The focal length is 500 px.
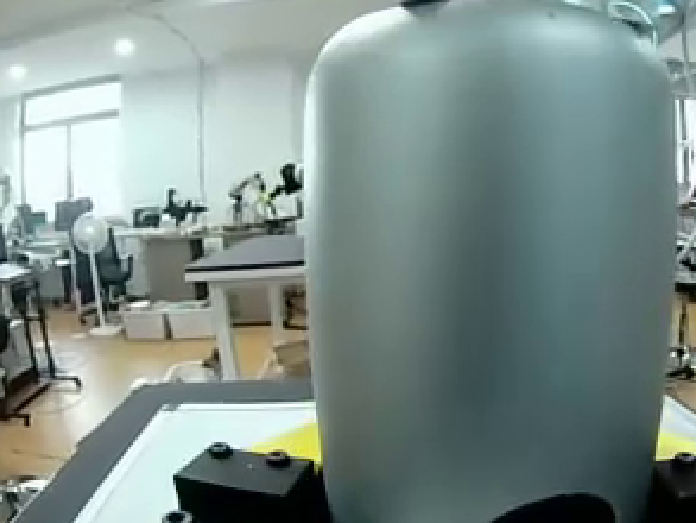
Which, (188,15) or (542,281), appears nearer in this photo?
(542,281)

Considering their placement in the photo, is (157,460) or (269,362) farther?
(269,362)

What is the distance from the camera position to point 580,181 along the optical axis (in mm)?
56

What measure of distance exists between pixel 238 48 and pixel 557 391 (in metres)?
5.31

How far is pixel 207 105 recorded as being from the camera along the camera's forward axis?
5053 mm

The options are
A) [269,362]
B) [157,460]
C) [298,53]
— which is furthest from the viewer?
[298,53]

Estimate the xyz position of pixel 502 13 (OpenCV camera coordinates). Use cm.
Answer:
(1.8, -3.2, 5.6)

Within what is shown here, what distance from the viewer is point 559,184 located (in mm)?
56

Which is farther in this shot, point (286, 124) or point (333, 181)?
point (286, 124)

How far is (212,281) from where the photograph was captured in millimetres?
1679

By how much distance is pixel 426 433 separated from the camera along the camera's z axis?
0.06 metres

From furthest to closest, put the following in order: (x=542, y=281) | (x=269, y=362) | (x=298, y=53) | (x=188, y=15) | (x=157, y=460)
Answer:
(x=298, y=53)
(x=188, y=15)
(x=269, y=362)
(x=157, y=460)
(x=542, y=281)

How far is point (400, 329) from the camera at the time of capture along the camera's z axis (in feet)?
0.21

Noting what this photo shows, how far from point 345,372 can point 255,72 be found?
17.672 feet

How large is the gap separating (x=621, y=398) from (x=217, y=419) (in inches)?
21.77

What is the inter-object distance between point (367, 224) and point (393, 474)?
35 millimetres

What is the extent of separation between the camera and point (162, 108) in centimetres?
507.1

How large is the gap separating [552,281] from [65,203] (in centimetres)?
602.4

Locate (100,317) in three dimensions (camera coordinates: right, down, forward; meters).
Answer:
(-2.116, 0.472, 3.858)

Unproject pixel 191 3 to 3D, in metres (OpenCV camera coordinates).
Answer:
(-1.371, -1.969, 3.509)

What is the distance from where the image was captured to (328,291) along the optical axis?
0.238ft

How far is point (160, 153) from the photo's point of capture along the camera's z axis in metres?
5.12

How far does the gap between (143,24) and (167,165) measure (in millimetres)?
1655
